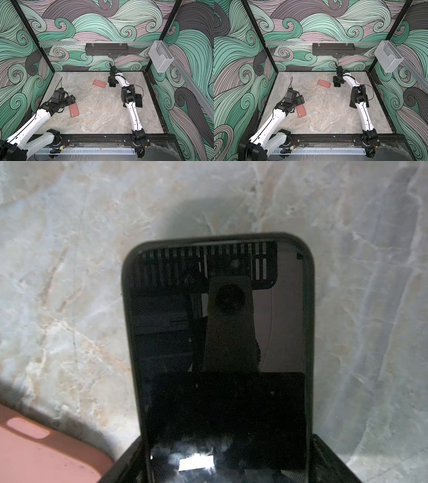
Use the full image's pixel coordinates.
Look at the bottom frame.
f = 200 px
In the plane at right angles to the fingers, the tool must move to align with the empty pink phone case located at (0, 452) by 134 millimetres to the left and 24 millimetres down.
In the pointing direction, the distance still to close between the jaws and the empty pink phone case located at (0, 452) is 15 millimetres.
